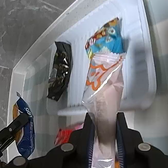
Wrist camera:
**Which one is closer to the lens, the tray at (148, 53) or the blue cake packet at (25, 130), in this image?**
The tray is closest.

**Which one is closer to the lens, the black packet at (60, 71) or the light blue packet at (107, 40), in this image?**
The light blue packet is closest.

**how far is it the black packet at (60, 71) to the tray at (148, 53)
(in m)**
Close to 0.222 m.

